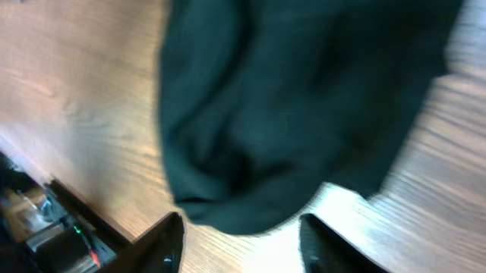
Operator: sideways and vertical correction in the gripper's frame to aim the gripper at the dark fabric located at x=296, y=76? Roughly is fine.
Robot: Move the gripper 3 centimetres right and 4 centimetres up.
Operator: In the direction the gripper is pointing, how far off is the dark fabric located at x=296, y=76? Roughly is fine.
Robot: Approx. 8 centimetres.
